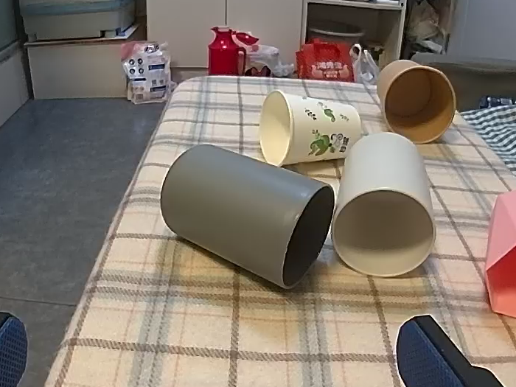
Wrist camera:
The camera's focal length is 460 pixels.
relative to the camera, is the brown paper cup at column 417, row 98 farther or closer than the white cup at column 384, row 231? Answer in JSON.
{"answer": "farther"}
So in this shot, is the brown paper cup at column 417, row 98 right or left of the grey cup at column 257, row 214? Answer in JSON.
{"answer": "right"}
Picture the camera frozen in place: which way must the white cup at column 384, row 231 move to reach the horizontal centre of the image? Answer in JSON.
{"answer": "left"}
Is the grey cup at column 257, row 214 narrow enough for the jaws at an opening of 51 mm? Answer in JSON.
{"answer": false}
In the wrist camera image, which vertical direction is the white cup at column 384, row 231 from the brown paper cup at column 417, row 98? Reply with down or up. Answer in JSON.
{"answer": "down"}
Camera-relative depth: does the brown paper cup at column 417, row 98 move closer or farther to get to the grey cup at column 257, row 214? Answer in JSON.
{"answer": "closer"}
